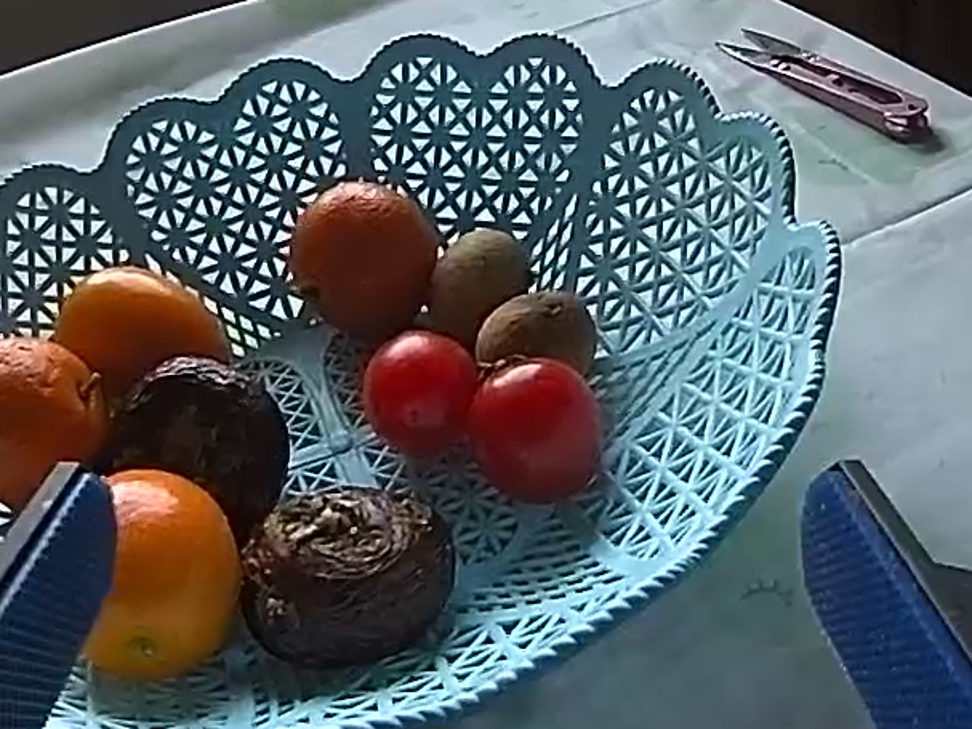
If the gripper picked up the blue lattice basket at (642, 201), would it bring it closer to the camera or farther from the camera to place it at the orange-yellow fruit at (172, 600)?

closer

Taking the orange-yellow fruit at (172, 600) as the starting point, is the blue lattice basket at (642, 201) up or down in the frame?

up

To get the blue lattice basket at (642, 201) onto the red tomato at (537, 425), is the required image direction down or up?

down

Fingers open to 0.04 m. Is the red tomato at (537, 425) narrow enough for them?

yes

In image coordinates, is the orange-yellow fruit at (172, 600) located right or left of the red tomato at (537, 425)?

left

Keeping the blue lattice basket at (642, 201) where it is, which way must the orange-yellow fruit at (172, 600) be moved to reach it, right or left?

right

